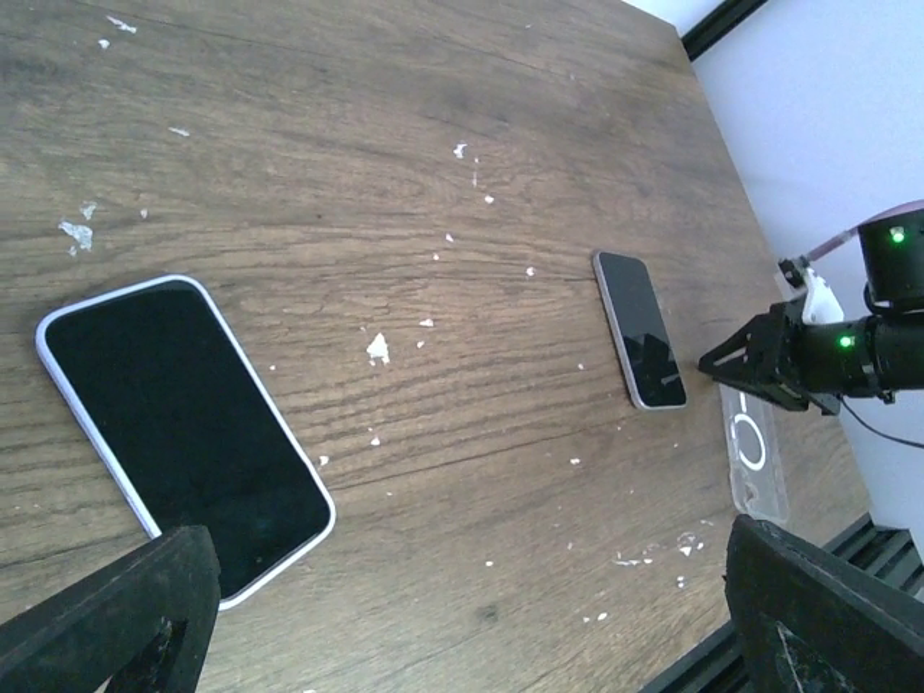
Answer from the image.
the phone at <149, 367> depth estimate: 10.2in
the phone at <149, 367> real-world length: 5.9in
